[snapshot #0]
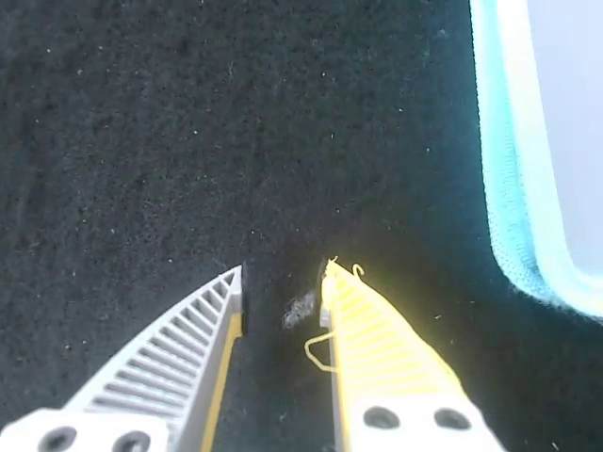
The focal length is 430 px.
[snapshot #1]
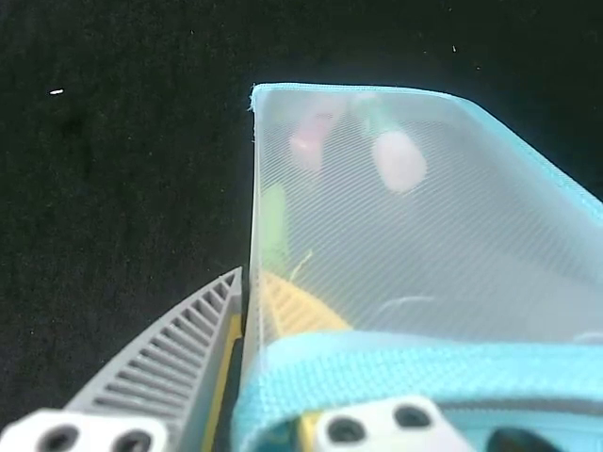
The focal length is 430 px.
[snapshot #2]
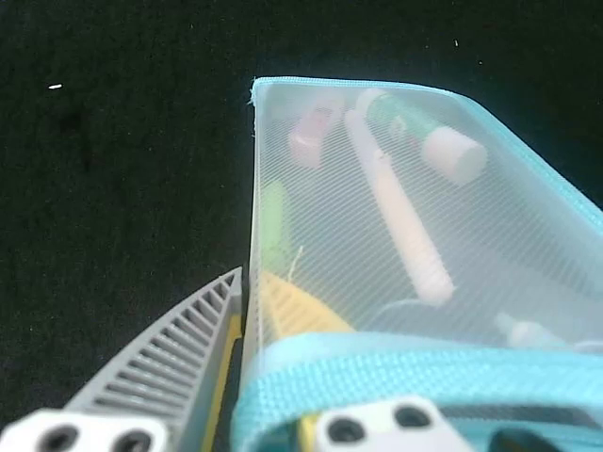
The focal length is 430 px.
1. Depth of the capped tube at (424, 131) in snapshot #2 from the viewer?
23.7 centimetres
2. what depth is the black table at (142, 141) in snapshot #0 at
16.1 centimetres
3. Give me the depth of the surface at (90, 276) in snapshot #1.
25.1 centimetres
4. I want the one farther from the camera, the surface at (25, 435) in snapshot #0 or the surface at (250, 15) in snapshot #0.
the surface at (250, 15) in snapshot #0
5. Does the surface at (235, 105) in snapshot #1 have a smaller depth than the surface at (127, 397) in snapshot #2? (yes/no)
no
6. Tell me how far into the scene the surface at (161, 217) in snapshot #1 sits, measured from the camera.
25.5 centimetres
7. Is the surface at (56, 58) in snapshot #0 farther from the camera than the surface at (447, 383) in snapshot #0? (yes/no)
yes
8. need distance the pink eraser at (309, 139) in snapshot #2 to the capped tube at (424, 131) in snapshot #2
6.4 centimetres
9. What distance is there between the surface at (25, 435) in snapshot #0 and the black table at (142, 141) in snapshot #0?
11.4 centimetres
